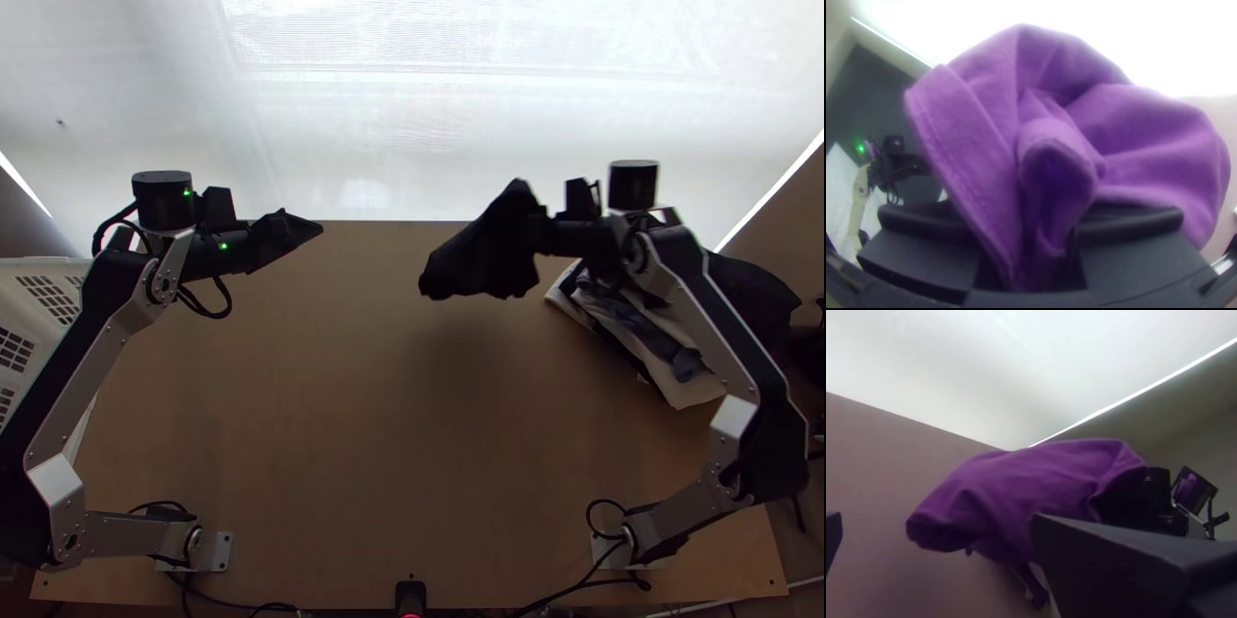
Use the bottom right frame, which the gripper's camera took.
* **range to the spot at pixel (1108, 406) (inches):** 45.8
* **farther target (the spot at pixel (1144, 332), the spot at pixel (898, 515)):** spot at pixel (1144, 332)
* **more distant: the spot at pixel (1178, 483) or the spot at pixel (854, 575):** spot at pixel (1178, 483)
